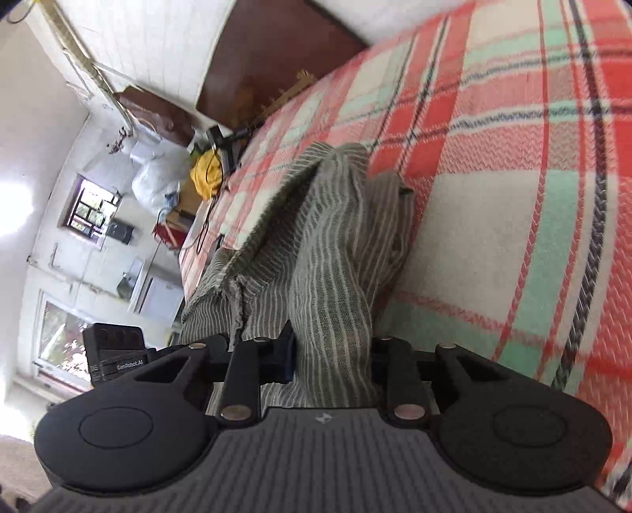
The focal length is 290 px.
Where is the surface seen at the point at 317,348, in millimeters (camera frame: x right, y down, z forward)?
(-2, 30, 93)

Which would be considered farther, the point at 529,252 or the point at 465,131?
the point at 465,131

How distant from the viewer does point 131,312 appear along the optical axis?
2208mm

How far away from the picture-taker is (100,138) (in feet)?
6.088

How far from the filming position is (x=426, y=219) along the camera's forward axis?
0.180 m

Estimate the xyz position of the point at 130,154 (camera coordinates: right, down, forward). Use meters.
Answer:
(-1.469, -0.768, 1.822)

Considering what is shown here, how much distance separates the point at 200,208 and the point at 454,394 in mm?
1140

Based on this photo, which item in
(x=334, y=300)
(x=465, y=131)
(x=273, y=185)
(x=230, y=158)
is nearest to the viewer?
(x=334, y=300)

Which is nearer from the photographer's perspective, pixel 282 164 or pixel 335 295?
pixel 335 295

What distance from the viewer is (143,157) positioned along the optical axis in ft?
6.129

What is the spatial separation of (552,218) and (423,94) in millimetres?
179

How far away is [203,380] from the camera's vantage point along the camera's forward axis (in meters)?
0.074

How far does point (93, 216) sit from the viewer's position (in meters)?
2.174

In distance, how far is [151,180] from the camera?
138.4cm

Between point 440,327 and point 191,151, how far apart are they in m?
1.678

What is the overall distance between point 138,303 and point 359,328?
2.631m

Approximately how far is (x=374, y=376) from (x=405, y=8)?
47.2 cm

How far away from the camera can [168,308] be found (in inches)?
89.32

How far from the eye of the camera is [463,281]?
14.1 centimetres

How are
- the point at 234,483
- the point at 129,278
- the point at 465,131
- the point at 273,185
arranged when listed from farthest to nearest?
the point at 129,278, the point at 273,185, the point at 465,131, the point at 234,483

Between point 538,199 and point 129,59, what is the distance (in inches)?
49.19

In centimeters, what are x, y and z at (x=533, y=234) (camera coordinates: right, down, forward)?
(9.9, -1.0, 11.6)
